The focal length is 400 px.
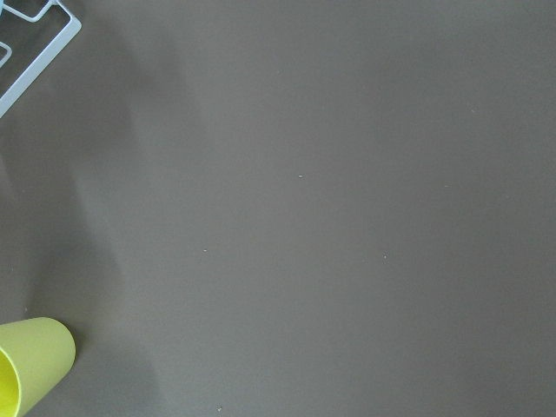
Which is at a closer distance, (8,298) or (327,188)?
(327,188)

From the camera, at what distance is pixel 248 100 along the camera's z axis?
1.095ft

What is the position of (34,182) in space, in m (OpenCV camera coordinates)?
(-0.212, -0.024, 0.351)

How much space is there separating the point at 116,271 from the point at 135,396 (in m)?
0.107

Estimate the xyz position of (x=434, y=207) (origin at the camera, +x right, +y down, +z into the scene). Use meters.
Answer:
(0.124, -0.003, 0.320)

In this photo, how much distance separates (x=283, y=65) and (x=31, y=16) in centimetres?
22.5

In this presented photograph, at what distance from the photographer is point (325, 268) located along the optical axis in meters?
0.327

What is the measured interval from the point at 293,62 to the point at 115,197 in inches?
7.34

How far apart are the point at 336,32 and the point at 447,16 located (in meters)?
0.088

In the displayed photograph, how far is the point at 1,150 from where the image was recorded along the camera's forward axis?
354mm

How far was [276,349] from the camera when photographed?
330mm

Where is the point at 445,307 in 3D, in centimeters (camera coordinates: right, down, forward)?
(13.2, 7.6, 31.9)

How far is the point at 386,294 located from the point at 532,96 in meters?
0.192

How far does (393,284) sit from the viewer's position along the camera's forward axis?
322mm

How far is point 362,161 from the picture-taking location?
12.82 inches

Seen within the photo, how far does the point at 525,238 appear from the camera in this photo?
314 mm

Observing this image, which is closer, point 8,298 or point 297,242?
point 297,242

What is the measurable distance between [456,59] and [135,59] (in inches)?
10.35

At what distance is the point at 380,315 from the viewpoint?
323 millimetres

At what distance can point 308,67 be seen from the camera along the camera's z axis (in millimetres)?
330

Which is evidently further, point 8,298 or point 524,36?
point 8,298
